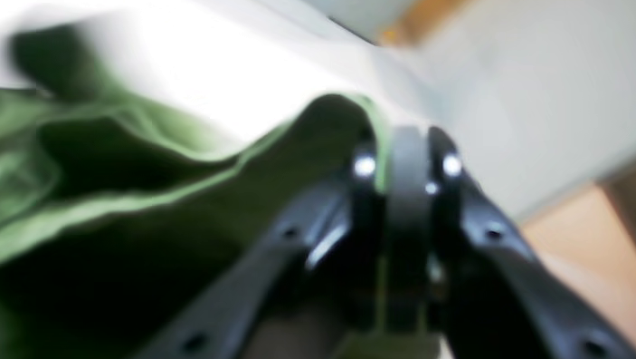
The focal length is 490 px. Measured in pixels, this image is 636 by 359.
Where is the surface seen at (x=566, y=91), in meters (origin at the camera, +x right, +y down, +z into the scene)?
(0.363, -0.130, 0.675)

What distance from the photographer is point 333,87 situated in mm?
628

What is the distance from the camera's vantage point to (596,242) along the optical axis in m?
1.00

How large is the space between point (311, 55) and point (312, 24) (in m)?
0.07

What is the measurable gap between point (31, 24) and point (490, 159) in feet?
1.97

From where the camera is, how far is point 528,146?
70.6 centimetres

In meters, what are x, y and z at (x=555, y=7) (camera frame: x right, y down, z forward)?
(0.359, -0.260, 0.704)

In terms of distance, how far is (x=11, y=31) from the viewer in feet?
1.22

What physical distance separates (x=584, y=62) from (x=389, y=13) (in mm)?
302

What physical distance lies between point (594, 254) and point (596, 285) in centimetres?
10.8

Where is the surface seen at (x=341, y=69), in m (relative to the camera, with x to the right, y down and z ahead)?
(0.034, -0.148, 0.672)

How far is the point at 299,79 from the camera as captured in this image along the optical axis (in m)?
0.59

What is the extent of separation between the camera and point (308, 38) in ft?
2.15

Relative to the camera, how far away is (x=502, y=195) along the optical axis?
2.383 feet

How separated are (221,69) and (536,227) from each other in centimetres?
59.8

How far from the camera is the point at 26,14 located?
39.0 cm

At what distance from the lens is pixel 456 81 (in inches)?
31.86
